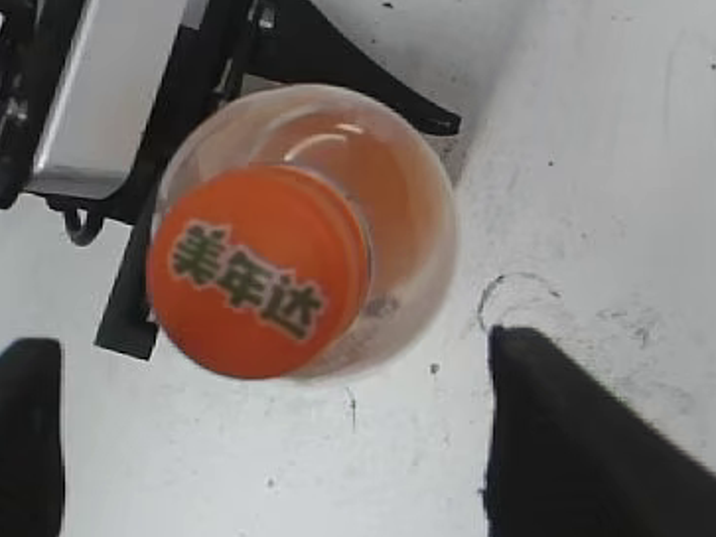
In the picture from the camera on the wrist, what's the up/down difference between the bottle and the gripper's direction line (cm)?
Up by 1.2 centimetres
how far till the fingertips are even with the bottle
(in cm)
2.2 centimetres
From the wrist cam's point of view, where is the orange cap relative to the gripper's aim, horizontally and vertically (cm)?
Left by 0.1 centimetres, then up by 0.9 centimetres
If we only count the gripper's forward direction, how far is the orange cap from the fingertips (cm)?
2.1 centimetres
